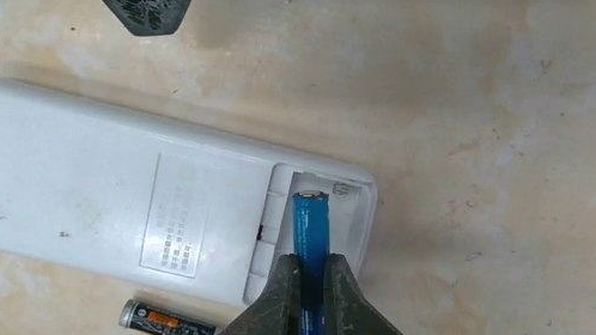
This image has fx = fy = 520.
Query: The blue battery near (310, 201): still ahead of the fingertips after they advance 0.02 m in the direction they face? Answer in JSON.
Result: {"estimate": false}
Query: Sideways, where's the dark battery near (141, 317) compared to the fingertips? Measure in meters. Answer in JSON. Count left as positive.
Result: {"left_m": 0.061}
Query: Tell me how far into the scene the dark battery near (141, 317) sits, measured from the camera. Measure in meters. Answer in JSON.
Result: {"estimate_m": 0.179}
